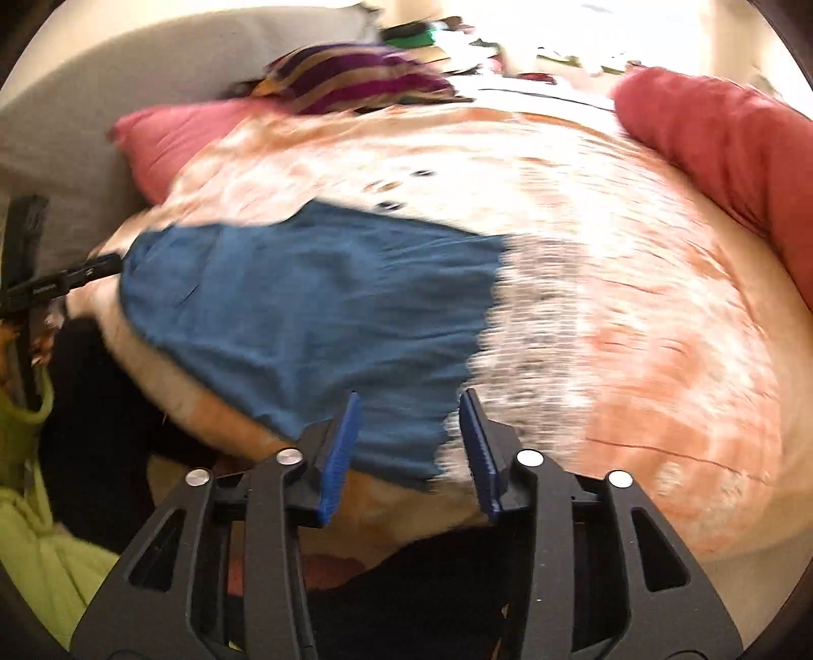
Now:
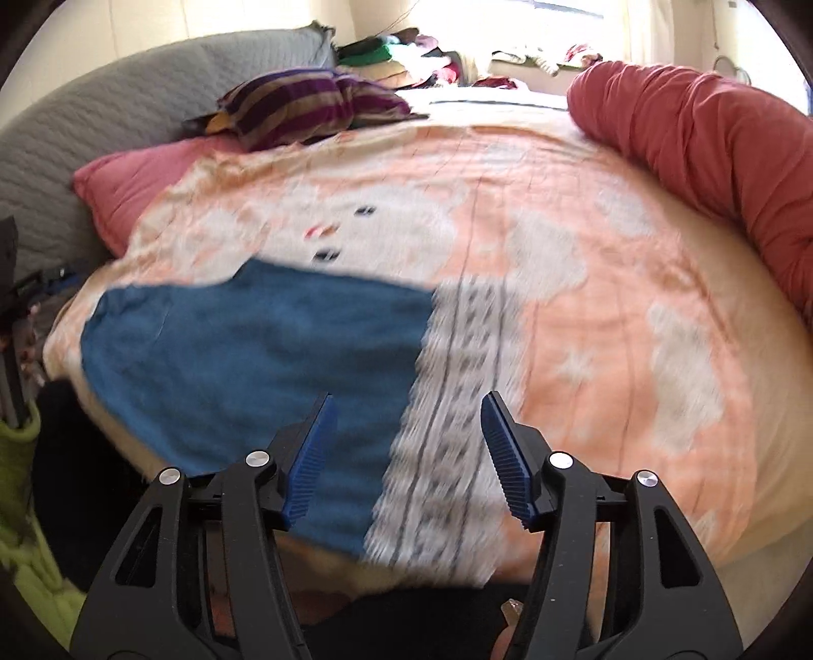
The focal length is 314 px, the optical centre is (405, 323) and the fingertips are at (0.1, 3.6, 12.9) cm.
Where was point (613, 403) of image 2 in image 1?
[663, 354]
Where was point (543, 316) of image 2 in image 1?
[597, 274]
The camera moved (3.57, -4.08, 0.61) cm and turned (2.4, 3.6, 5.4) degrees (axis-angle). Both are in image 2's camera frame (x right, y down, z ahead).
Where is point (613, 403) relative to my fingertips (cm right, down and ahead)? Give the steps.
Same point in image 1: (663, 354)
Lens distortion: too large to triangulate
Depth: about 16.7 cm
Right of the camera: about 13.6 cm
Down from the camera: about 5.2 cm
Offset = (right, down, depth) - fingertips = (13.6, 5.2, 16.7) - (0.1, 3.6, 12.9) = (13.5, 1.6, 3.8) cm
Is that point where the fingertips would close? no
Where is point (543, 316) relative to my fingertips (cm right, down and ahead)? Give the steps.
Same point in image 1: (597, 274)
Lens distortion: too large to triangulate
Depth: about 24.2 cm
Right of the camera: about 11.4 cm
Down from the camera: about -0.6 cm
Offset = (right, down, depth) - fingertips = (11.4, -0.6, 24.2) - (0.1, 3.6, 12.9) = (11.3, -4.2, 11.3) cm
Is that point where the fingertips would close? no
